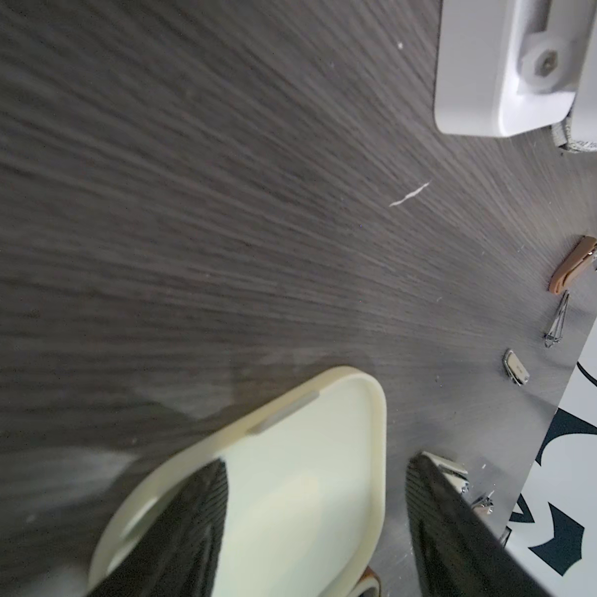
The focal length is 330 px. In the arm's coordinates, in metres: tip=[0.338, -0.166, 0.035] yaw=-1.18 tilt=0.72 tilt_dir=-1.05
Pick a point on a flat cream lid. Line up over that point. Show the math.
Flat cream lid: pixel (305, 506)
Where the gripper would land: (277, 443)
Offset right in the picture: about 0.009 m
Offset up in the picture: about -0.033 m
Picture right, in the arm's axes = (cos(yaw), sin(yaw)) = (cos(-1.18), sin(-1.18)) = (0.381, -0.925)
Picture up, in the arm's axes = (-sin(yaw), cos(yaw)) = (0.925, 0.381)
Move = offset right * picture right + offset up * picture up = 0.009 * (0.381, -0.925) + (-0.033) * (0.925, 0.381) = (-0.027, -0.021) m
New position = tip + move = (0.338, -0.166) + (-0.027, -0.021) = (0.311, -0.187) m
Distance to move = sqrt((-0.027)^2 + (-0.021)^2) = 0.034 m
Already lined up (within 0.02 m)? 0.034 >= 0.02, so no
